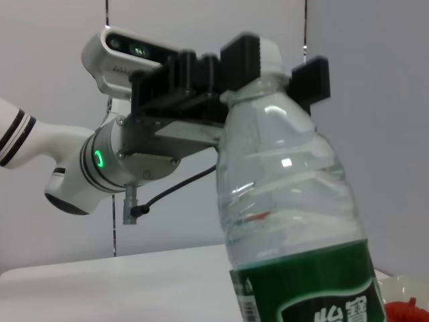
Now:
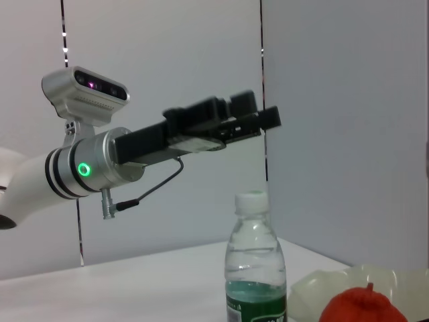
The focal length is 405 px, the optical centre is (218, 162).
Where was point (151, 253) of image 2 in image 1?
[182, 248]
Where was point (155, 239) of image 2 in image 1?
[187, 234]
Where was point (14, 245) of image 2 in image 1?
[50, 232]
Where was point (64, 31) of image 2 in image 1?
[107, 23]
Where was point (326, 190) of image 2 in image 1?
[365, 195]
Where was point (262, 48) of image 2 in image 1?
[305, 45]
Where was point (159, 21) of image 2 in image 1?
[202, 15]
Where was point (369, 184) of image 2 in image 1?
[413, 193]
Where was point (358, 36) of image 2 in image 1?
[409, 36]
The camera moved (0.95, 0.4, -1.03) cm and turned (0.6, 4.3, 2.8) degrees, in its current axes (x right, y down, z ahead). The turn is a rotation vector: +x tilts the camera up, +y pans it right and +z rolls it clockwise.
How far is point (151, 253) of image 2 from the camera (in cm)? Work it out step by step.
In image 1: (182, 248)
Lens distortion: small
With the camera's turn undone = (182, 248) rotated by (-0.6, -4.3, -2.8) degrees = (155, 256)
Disparity in x = 155 - 151 = 4 px, too small to triangulate
Depth ≈ 83.3 cm
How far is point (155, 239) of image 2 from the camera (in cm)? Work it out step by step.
In image 1: (187, 234)
Lens distortion: small
With the camera's turn undone = (187, 234) rotated by (-0.6, -4.3, -2.8) degrees = (160, 241)
Disparity in x = 160 - 155 = 5 px, too small to triangulate
Depth ≈ 83.6 cm
